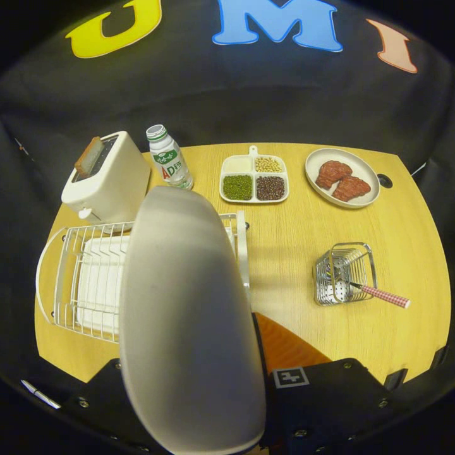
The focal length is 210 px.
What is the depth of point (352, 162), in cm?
47.4
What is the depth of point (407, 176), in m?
0.469
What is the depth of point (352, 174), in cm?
46.7
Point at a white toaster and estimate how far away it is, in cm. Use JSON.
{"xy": [103, 194], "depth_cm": 30.3}
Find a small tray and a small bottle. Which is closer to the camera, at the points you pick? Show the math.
Small tray: pixel (241, 163), depth ≈ 48.5 cm
Small bottle: pixel (165, 150), depth ≈ 33.3 cm
Depths: 33.3 < 48.5
Closer to the camera: small bottle
